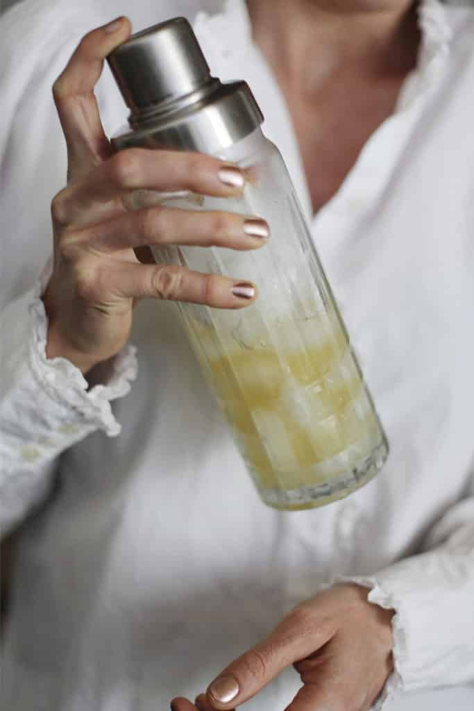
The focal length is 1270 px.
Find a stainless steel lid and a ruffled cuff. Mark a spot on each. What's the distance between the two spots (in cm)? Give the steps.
Stainless steel lid: at (178, 92), depth ≈ 52.3 cm
Ruffled cuff: at (75, 381), depth ≈ 62.6 cm
Offset in the image plane ≈ 13.4 cm
Depth offset = 62.6 − 52.3 = 10.3 cm
Straight-line distance = √(offset in the image plane² + depth offset²) = √(13.4² + 10.3²) = 16.9 cm
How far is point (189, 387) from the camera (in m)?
0.734
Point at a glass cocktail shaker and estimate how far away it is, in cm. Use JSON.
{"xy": [293, 305], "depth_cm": 57.9}
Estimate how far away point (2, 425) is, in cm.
66.6
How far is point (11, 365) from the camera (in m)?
0.644
